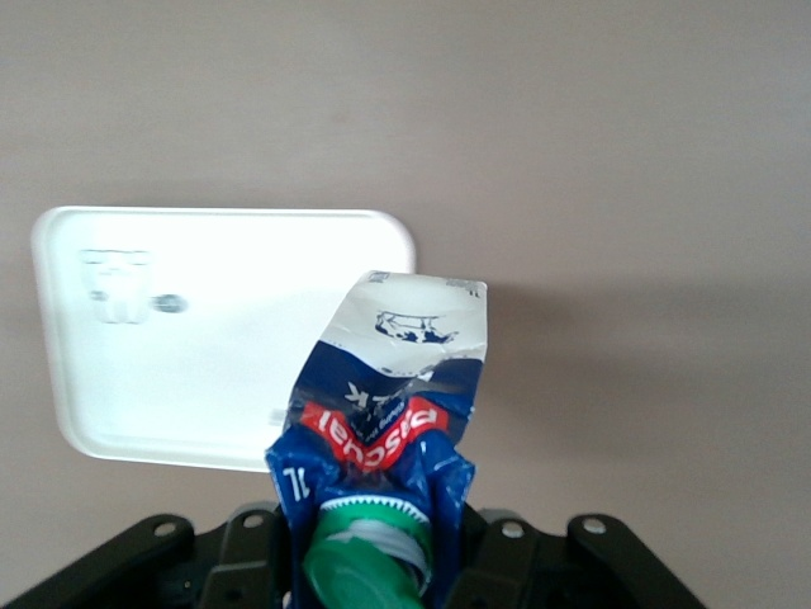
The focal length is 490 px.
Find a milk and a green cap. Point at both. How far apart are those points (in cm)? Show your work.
Milk: at (387, 406), depth ≈ 12.6 cm
Green cap: at (368, 558), depth ≈ 9.5 cm
Difference across the image ≈ 2.3 cm
Depth difference = 12.6 - 9.5 = 3.1 cm
Total distance = √(difference across the image² + depth difference²) = √(2.3² + 3.1²) = 3.9 cm
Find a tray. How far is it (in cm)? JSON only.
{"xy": [190, 330], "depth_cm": 40.8}
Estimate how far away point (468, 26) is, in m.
0.341
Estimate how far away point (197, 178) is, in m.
0.384
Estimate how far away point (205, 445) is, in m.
0.428
